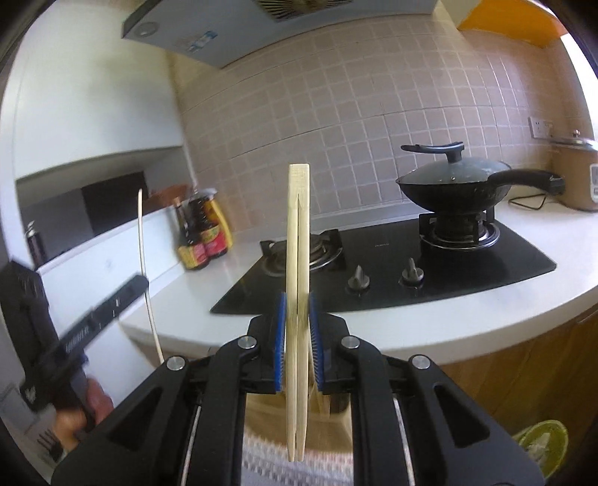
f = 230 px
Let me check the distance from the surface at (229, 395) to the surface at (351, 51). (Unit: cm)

Approx. 91 cm.

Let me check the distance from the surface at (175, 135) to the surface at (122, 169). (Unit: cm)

Approx. 29 cm.

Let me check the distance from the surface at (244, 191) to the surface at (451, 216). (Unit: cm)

Approx. 74 cm.

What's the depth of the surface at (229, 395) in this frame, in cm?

Approx. 5 cm.

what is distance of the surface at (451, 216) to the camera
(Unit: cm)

Approx. 45 cm.

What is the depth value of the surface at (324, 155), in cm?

Approx. 76 cm.

